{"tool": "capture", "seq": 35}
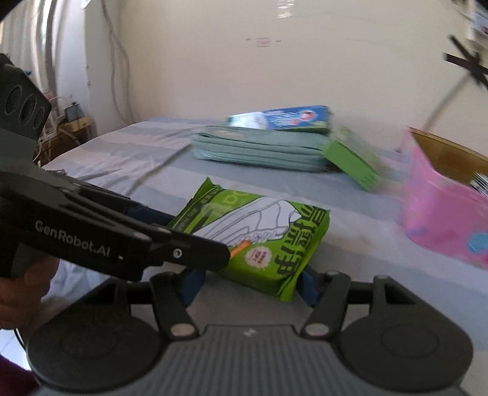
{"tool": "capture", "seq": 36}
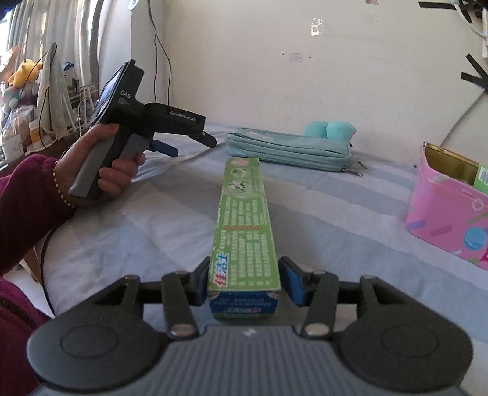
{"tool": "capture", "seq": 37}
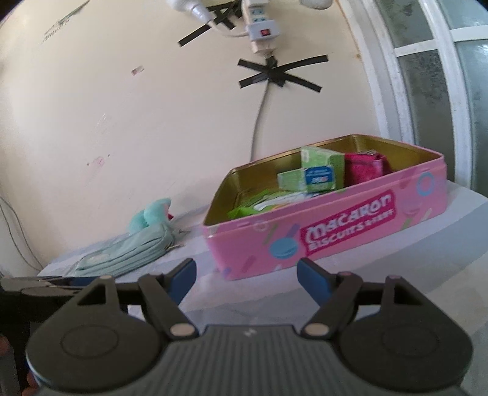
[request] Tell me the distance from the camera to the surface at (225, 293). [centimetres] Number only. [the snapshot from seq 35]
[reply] 14.6
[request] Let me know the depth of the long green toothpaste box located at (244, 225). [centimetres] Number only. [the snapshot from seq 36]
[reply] 13.6
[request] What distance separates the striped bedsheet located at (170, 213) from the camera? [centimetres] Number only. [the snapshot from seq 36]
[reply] 22.0
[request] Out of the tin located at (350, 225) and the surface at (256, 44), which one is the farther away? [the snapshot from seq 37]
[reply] surface at (256, 44)
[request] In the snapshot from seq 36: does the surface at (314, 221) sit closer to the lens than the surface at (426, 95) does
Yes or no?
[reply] Yes.
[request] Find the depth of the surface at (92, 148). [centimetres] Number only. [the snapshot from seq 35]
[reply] 43.8
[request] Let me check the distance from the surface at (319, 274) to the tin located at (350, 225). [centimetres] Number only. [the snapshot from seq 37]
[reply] 12.5
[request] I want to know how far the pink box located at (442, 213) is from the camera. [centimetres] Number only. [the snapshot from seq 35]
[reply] 14.6
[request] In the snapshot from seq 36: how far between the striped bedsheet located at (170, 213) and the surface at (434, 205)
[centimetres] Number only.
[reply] 25.6
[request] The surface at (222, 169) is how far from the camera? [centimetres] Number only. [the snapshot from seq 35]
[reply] 30.3
